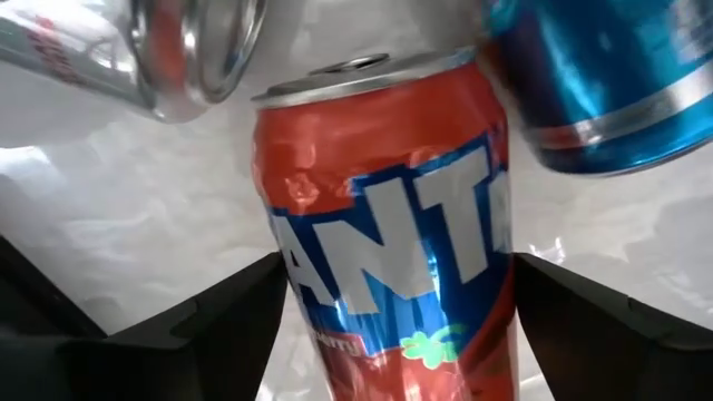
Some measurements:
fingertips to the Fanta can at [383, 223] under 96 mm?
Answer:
yes
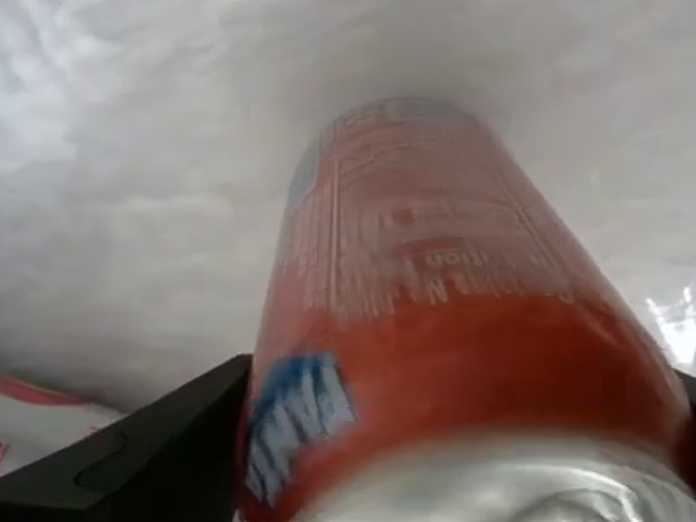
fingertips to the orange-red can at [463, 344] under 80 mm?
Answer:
yes
